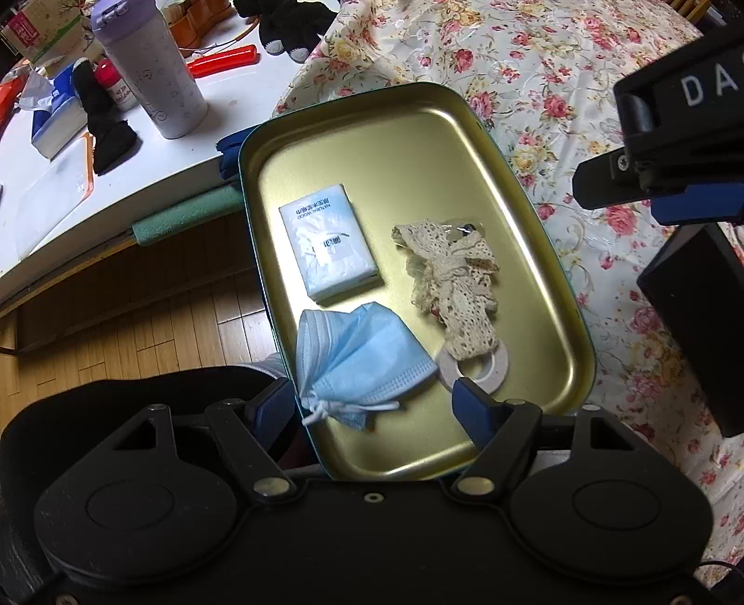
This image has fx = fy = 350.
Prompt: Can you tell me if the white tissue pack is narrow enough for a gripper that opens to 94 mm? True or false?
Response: True.

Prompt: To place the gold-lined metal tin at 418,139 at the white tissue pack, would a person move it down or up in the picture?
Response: Down.

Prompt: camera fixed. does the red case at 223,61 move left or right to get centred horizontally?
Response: Right.

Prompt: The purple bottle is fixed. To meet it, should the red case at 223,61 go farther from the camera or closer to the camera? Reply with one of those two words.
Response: Closer.

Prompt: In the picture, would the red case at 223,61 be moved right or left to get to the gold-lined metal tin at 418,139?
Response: Right.

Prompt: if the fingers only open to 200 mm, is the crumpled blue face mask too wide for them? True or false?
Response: False.

